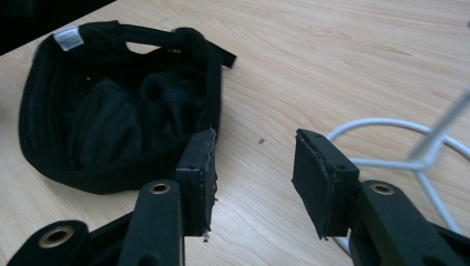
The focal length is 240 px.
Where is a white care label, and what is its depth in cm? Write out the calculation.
Location: (69, 40)
Endpoints: (57, 43), (79, 34)
Span in the image = √((79 - 57)² + (43 - 34)²) = 24 px
Real span ≈ 2.3 cm
Distance from the camera = focal length × real span / span in the image = 240 × 2.3 / 24 = 23.0 cm
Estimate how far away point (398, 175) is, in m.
0.189
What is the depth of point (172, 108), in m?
0.230
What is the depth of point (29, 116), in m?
0.212
